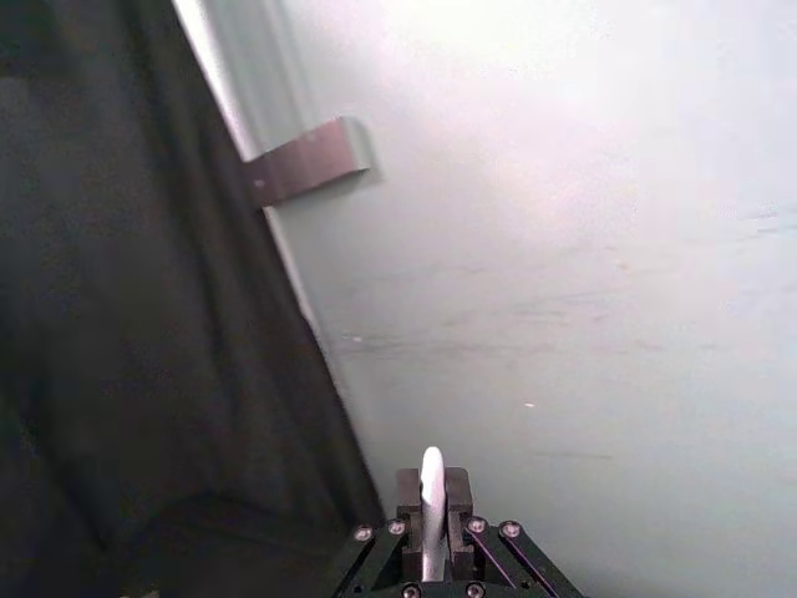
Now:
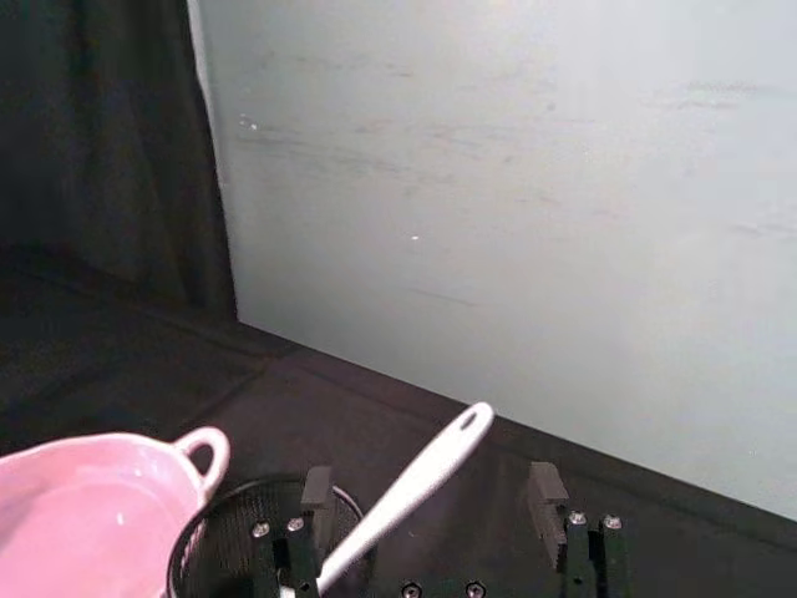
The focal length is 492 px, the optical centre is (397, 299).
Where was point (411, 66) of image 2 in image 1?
[480, 263]
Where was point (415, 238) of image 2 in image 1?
[528, 405]
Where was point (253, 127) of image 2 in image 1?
[357, 339]
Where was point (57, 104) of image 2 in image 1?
[204, 372]
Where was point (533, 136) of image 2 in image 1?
[614, 294]
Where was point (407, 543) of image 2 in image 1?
out of view
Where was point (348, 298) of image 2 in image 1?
[481, 472]
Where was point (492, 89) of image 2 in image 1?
[560, 264]
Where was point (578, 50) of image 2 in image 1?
[628, 215]
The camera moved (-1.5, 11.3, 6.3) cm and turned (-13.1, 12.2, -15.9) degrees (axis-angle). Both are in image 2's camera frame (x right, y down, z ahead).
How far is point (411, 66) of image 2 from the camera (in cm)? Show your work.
Match in image 1: (480, 263)
Lens distortion: small
Without the rotation = (480, 263) rotated by (13.1, -12.2, 15.9) degrees = (399, 159)
Shift in y = 159 - 66 = 93 px
Pixels from centre = 159 - 299 = -140 px
Depth = (focal length · move down - pixels from centre · move ahead) / shift = (492 · 11.3 - (-140) · 6.3) / 93 = (5559.6 - (-882)) / 93 = 6441.6 / 93 = 69.3 cm
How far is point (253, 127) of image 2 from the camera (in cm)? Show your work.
Match in image 1: (357, 339)
Lens distortion: small
Without the rotation = (357, 339) rotated by (13.1, -12.2, 15.9) degrees = (254, 198)
Shift in y = 198 - 127 = 71 px
Pixels from centre = 198 - 299 = -101 px
Depth = (focal length · move down - pixels from centre · move ahead) / shift = (492 · 11.3 - (-101) · 6.3) / 71 = (5559.6 - (-636.3)) / 71 = 6195.9 / 71 = 87.3 cm
